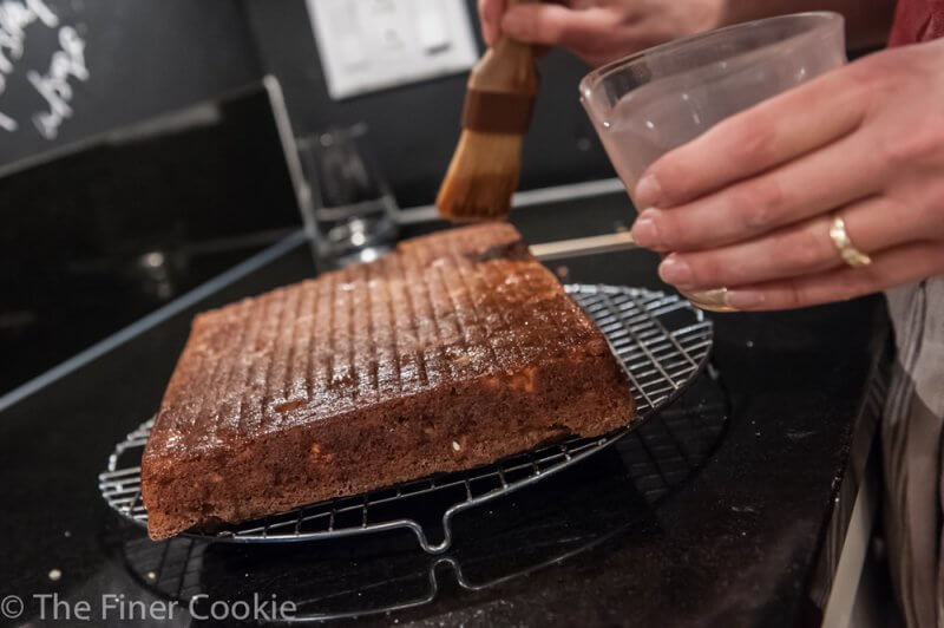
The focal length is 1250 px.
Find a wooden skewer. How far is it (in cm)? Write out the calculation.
Pixel: (582, 246)
Opposite edges: (531, 253), (633, 241)
Size in the image = √((633 − 531)² + (253 − 241)²) = 103 px
Physical size ≈ 7.0 cm
Depth = focal length × physical size ÷ size in the image = 1250 × 7.0 ÷ 103 = 85.0 cm
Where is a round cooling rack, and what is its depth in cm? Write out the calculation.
Pixel: (410, 507)
Opposite edges: (136, 521), (712, 337)
Size in the image = √((712 − 136)² + (521 − 337)²) = 605 px
Physical size ≈ 28.4 cm
Depth = focal length × physical size ÷ size in the image = 1250 × 28.4 ÷ 605 = 58.7 cm
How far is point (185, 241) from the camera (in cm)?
94.6
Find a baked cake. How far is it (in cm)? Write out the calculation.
Pixel: (375, 383)
Opposite edges: (145, 450), (591, 322)
Size in the image = √((591 − 145)² + (450 − 322)²) = 464 px
Physical size ≈ 20.8 cm
Depth = focal length × physical size ÷ size in the image = 1250 × 20.8 ÷ 464 = 56.0 cm
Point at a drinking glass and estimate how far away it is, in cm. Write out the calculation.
Pixel: (703, 90)
Opposite edges: (604, 144), (838, 14)
Size in the image = √((838 − 604)² + (144 − 14)²) = 268 px
Physical size ≈ 9.8 cm
Depth = focal length × physical size ÷ size in the image = 1250 × 9.8 ÷ 268 = 45.7 cm
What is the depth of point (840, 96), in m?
0.432
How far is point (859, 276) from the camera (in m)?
0.460
